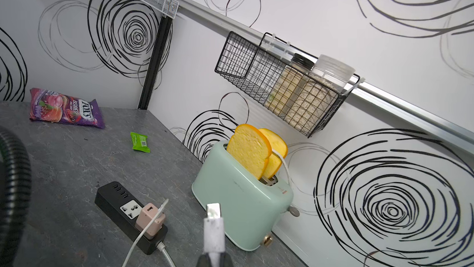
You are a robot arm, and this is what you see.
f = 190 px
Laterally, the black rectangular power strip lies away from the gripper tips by 21 cm to the left.
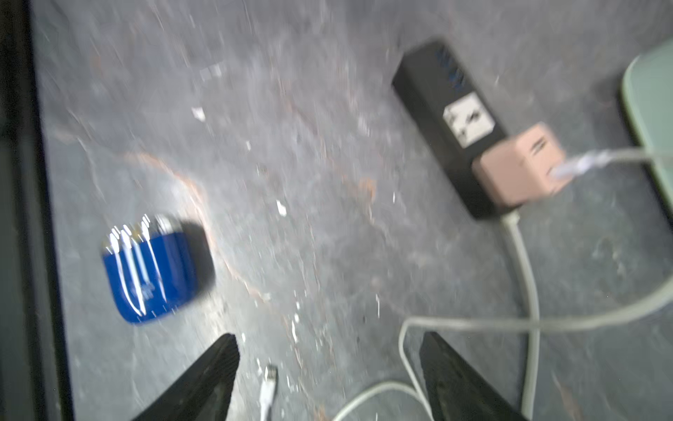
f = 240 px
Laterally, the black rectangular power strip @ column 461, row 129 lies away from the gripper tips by 11 cm to the right.
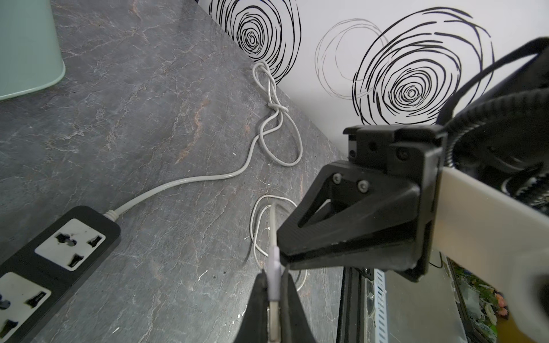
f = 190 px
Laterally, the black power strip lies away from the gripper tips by 19 cm to the left.
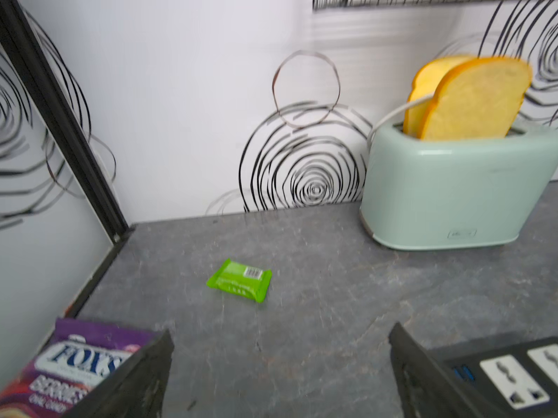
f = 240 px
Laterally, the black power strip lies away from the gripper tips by 22 cm to the right.
